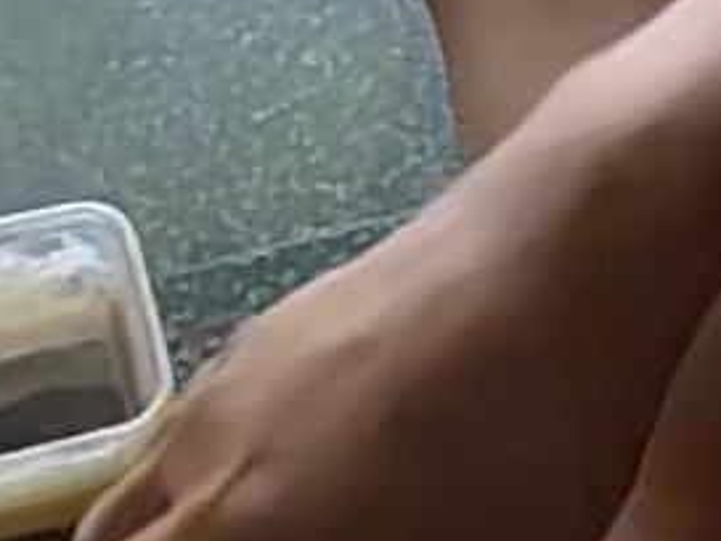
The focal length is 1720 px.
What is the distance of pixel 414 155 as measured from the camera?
0.781m

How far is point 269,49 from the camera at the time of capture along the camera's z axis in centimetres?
82.1

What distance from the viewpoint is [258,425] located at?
0.326 m

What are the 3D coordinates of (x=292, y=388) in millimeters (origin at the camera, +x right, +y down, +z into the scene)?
(-13, 22, 326)

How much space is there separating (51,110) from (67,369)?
29.4 cm

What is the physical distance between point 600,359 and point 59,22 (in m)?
0.560

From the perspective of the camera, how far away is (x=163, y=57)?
0.814m

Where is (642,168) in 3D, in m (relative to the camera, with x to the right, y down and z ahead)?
(0.052, -0.019, 0.317)

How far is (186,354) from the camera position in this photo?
537 mm

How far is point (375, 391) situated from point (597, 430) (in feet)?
0.137

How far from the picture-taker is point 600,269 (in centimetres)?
31.7

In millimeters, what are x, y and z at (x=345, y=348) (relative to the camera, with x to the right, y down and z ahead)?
(-3, 14, 323)

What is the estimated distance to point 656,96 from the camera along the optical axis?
322 millimetres

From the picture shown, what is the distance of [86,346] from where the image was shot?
0.525 m

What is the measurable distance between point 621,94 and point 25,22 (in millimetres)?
550

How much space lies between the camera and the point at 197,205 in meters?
0.765
